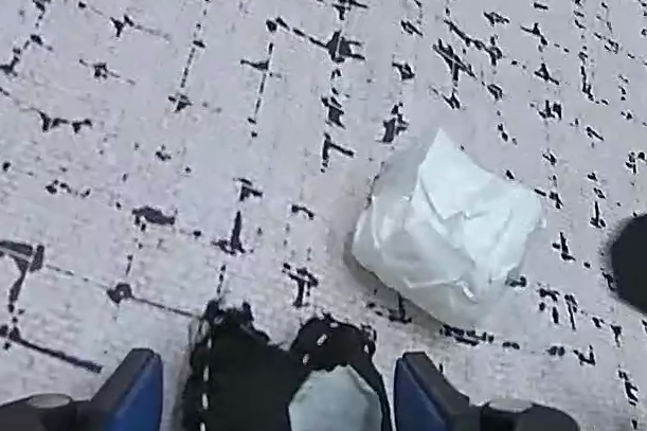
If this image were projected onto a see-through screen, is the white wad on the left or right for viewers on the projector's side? Right
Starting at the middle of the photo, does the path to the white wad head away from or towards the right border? Towards
